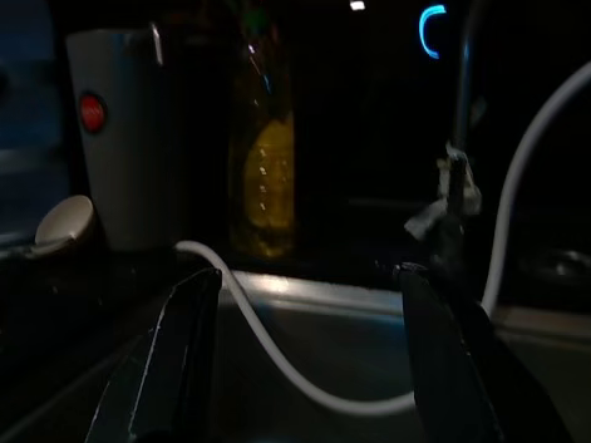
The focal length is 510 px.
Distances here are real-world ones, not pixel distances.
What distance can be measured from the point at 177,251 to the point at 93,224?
95 mm

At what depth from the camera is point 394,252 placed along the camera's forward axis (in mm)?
533

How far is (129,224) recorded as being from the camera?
535 mm

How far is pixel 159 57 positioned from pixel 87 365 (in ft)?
0.840

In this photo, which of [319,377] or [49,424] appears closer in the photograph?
[49,424]

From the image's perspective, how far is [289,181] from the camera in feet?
1.767

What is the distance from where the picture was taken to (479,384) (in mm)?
73

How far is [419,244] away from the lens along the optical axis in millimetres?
534

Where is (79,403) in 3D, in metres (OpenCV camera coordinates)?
(-0.160, 0.135, 0.371)

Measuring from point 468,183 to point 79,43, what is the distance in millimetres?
410

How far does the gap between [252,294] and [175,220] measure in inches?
4.86

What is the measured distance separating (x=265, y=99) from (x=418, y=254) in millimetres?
224

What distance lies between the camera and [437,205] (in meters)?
0.475

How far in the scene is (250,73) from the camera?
520 mm

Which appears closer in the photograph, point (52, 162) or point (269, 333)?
point (269, 333)

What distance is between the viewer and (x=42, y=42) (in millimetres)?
593

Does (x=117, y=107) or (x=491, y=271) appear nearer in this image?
(x=491, y=271)

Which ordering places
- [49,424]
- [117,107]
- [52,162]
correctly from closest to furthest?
[49,424] → [117,107] → [52,162]

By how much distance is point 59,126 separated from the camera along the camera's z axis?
0.631 meters

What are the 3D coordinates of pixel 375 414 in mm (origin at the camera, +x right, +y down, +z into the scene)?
(69, 167, 448)

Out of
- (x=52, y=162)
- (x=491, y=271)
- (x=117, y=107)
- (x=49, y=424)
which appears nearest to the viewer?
(x=49, y=424)

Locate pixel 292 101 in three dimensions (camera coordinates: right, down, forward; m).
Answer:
(-0.003, -0.134, 0.559)

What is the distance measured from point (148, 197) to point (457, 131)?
1.043 ft
